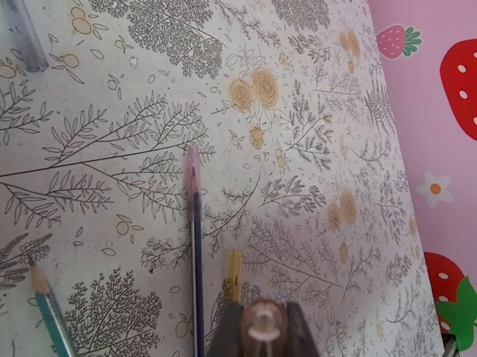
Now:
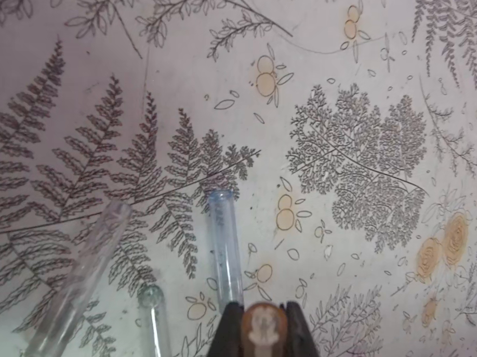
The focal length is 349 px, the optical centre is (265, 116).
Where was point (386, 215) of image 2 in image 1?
[187, 50]
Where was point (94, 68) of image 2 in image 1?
out of view
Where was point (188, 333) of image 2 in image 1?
[1, 86]
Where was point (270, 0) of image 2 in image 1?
out of view
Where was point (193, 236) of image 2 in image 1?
out of view
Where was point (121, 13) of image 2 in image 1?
out of view
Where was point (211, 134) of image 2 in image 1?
out of view
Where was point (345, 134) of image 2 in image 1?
out of view
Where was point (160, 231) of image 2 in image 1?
out of view
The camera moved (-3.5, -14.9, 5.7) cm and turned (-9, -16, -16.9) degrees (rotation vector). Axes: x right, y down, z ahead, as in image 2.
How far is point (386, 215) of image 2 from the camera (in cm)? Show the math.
In image 1: (187, 50)
Lens distortion: small, but non-square pixels can throw off triangulation
Estimated depth ≈ 20.5 cm
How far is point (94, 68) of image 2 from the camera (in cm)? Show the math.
In image 1: out of view, so can't triangulate
Estimated depth ≈ 10.7 cm
